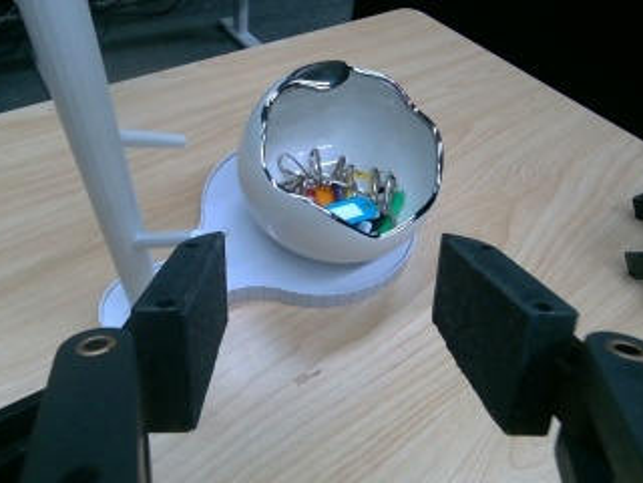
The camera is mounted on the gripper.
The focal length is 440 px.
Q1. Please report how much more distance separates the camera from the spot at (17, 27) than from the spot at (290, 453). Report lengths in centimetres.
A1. 133.9 centimetres

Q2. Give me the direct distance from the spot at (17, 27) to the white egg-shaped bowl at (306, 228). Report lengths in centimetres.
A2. 194.2 centimetres

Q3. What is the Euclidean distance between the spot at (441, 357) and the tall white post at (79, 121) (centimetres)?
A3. 24.9 centimetres

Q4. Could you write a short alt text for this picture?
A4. A robot gripper reaches over a wooden table towards a rounded white container with a shiny silver rim.

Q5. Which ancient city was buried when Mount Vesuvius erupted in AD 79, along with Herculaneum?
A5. Pompeii

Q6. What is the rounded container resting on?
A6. It is resting on a flat white base with curved edges, which lies on the wooden table.

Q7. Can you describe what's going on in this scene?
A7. Two black gripper fingers extend over a light wooden tabletop. Beyond them, a glossy white bowl with a wavy silver rim holds colourful tags with metal rings. It rests on a curvy white base, near a white post with short pegs.

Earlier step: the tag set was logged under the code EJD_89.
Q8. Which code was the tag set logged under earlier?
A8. EJD_89

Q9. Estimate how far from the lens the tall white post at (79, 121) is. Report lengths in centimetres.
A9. 15.4 centimetres

